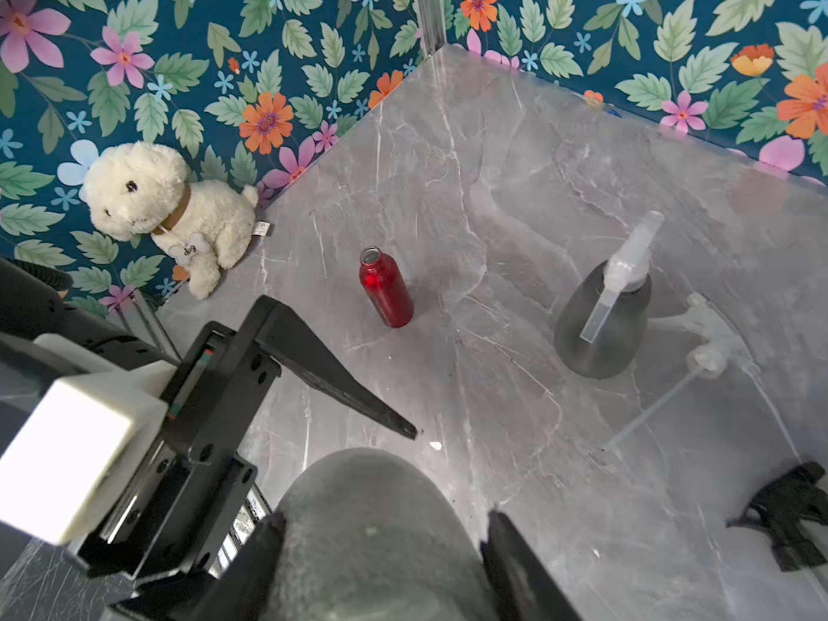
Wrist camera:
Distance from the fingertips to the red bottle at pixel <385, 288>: 37.6 cm.
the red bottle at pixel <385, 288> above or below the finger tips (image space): Above.
